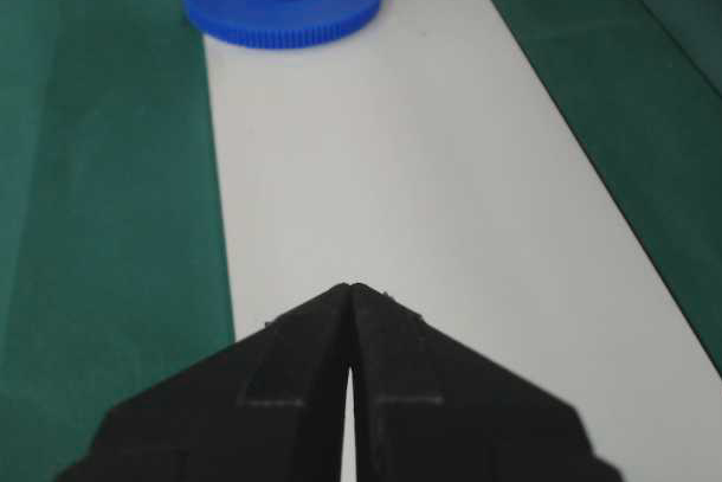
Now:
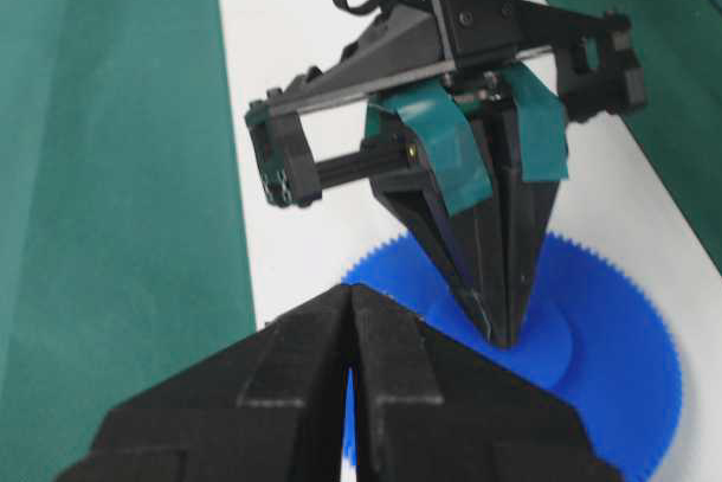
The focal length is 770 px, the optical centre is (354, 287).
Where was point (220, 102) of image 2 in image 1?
[203, 152]
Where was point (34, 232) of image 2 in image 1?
[20, 285]
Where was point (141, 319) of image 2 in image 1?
[125, 373]
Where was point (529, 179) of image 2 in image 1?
moved
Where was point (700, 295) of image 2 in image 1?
[667, 345]
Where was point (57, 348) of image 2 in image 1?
[43, 403]
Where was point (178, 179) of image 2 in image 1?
[161, 230]
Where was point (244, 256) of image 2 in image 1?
[226, 308]
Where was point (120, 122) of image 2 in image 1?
[104, 173]
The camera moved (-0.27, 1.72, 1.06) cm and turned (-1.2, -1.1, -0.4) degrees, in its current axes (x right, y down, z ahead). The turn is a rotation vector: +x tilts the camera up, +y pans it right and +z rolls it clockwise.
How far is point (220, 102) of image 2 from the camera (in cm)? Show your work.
In image 1: (203, 152)
Lens distortion: small
With the camera's turn undone = (203, 152) rotated by (1.2, 1.1, 0.4) degrees = (219, 135)
Shift in y = 135 - 102 = 33 px
Pixels from centre = 135 - 287 = -152 px
Depth = (focal length × move down - pixels from centre × move ahead) / shift = (770 × 1.72 - (-152) × 1.06) / 33 = (1324.4 - (-161.12)) / 33 = 1485.52 / 33 = 45.0 cm
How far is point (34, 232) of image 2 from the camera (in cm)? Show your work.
In image 1: (20, 285)
Lens distortion: small
With the camera's turn undone = (20, 285) rotated by (1.2, 1.1, 0.4) degrees = (37, 267)
Shift in y = 267 - 232 = 35 px
Pixels from centre = 267 - 287 = -20 px
Depth = (focal length × move down - pixels from centre × move ahead) / shift = (770 × 1.72 - (-20) × 1.06) / 35 = (1324.4 - (-21.2)) / 35 = 1345.6 / 35 = 38.4 cm
